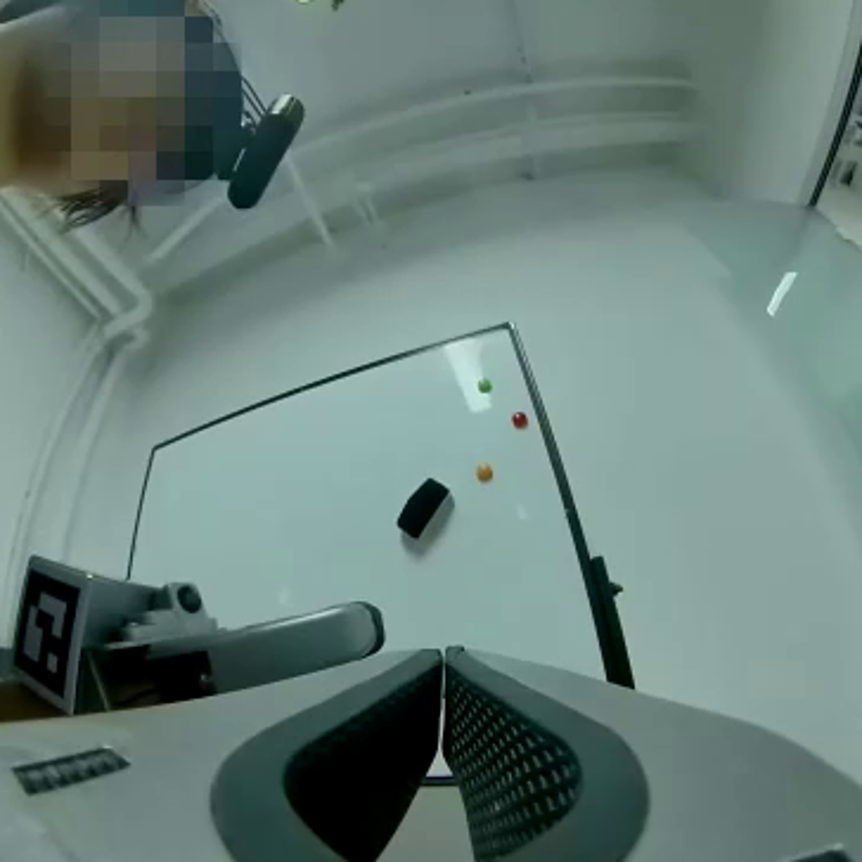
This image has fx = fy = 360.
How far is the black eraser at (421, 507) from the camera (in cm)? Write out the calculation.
Actual span ~ 10.0 cm
Opposite edges: (404, 532), (438, 484)
Span in the image = sqrt((438 - 404)**2 + (532 - 484)**2) = 59 px
Distance = focal length * actual span / span in the image = 360 * 10.0 / 59 = 61.0 cm
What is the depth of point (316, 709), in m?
0.069
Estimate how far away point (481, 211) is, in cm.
164.0
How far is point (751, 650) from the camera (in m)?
0.685
